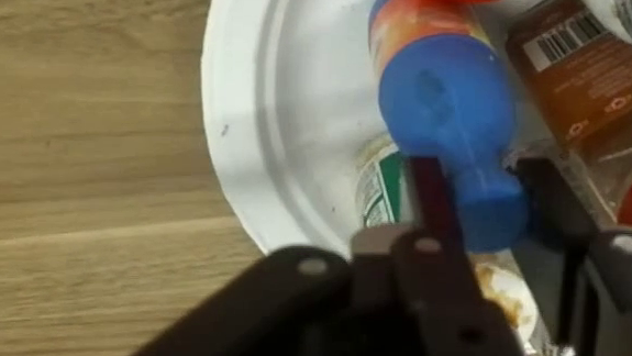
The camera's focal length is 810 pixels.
depth of the blue bottle at (x=447, y=98)
(Unit: mm) Reply in plain English. -> Depth: 179 millimeters.
Judging from the image, how far is the spot at pixel (x=547, y=227) from the blue bottle at (x=447, y=98), in mm? Reply in plain English. -> Somewhere around 44 millimeters.
What depth would a depth sensor at the camera report for the spot at pixel (x=547, y=227), in mm? Reply in plain English. -> Its depth is about 147 millimeters.
The spot at pixel (x=65, y=267) vs the spot at pixel (x=405, y=223): is the first one farther from the camera? -> Yes.
